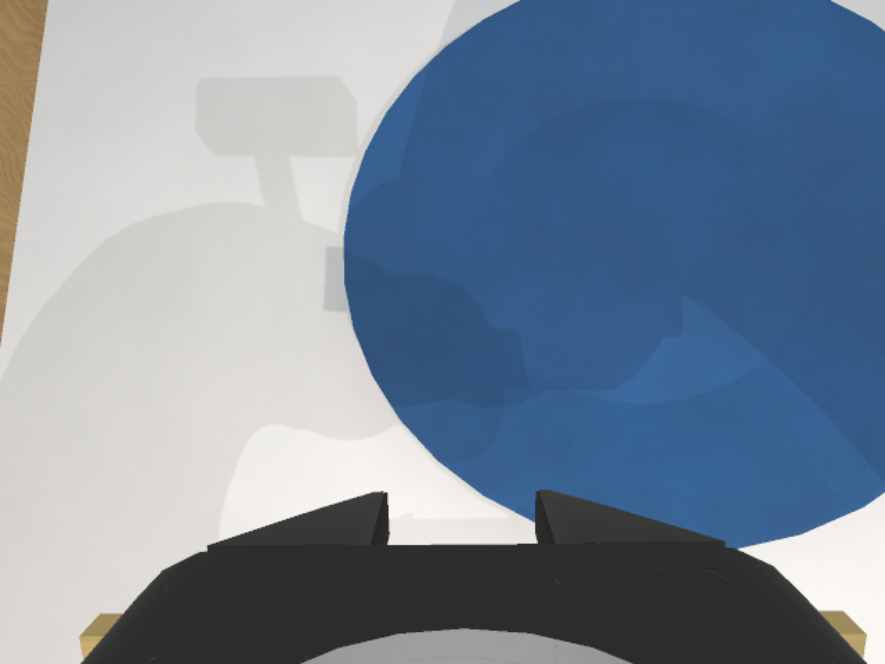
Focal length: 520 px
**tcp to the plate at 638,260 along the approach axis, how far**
~10.7 cm

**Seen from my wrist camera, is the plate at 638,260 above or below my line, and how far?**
5.7 cm up

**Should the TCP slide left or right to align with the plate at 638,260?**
right

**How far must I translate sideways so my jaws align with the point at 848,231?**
15.5 cm right

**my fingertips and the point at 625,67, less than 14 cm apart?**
no

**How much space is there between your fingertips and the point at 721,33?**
~23.7 cm

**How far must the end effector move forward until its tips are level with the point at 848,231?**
~9.5 cm

